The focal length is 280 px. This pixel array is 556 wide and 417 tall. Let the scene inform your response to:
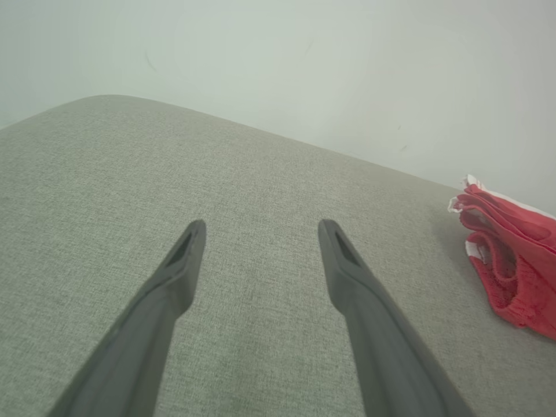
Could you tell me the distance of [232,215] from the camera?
0.253m

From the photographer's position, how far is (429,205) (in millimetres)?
379

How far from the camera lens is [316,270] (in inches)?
9.03

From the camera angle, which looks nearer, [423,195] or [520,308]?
[520,308]

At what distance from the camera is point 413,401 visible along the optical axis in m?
0.053

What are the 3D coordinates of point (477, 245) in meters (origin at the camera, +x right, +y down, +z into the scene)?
(0.206, 0.038, 0.295)

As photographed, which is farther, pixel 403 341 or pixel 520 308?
pixel 520 308

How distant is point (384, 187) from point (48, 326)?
0.383 metres

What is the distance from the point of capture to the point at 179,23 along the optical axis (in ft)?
1.803

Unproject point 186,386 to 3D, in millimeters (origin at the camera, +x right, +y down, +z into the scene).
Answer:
(-51, 99, 147)

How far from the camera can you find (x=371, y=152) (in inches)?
26.22

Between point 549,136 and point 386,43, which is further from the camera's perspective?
point 549,136

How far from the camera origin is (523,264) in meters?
0.238

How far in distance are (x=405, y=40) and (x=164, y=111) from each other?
1.515 ft

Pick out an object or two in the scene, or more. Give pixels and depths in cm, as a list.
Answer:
- garment [536, 260]: 23.4 cm

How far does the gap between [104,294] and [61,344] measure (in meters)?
0.036

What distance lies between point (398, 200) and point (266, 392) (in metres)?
0.286

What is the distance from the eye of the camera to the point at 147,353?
61mm
